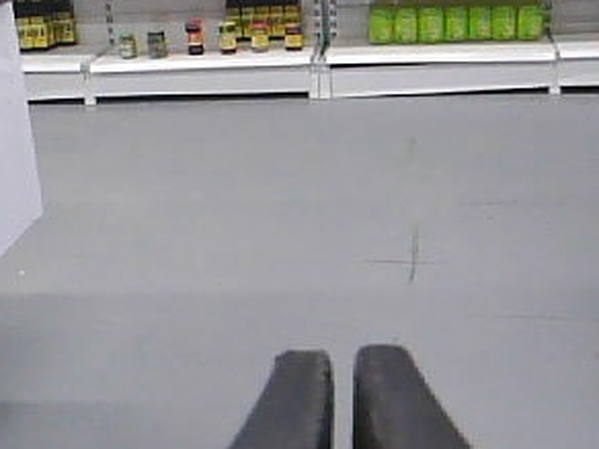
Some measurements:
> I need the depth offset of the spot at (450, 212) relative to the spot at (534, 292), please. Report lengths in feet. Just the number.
1.5
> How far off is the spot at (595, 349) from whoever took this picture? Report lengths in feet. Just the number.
6.7
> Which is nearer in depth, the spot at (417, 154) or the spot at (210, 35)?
spot at (417, 154)
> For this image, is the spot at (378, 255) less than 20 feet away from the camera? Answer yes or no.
yes
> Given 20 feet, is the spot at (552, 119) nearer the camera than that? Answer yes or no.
yes
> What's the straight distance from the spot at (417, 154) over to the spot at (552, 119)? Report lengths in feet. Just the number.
1.9
